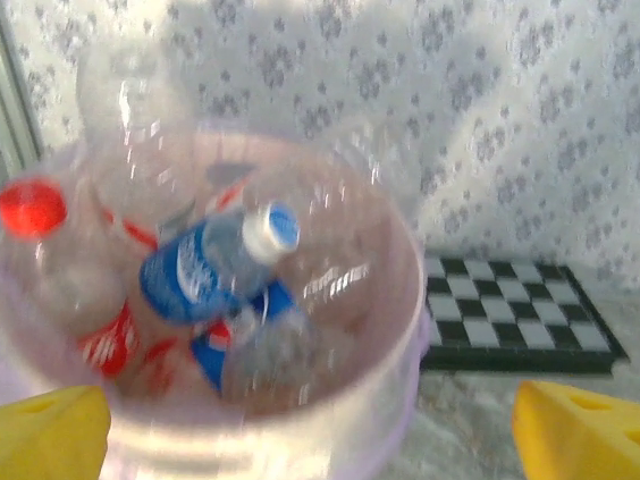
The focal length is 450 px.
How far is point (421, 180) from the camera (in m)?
0.62
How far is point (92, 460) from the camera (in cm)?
8.8
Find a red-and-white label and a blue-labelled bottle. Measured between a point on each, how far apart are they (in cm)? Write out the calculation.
Red-and-white label: at (110, 347), depth ~ 27.0 cm
Blue-labelled bottle: at (213, 268), depth ~ 27.8 cm
Difference in the image plane ~ 7.8 cm
Depth difference = 27.8 - 27.0 = 0.8 cm
Straight-line distance = sqrt(difference in the image plane**2 + depth difference**2) = sqrt(7.8**2 + 0.8**2) = 7.8 cm
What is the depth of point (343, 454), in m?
0.19
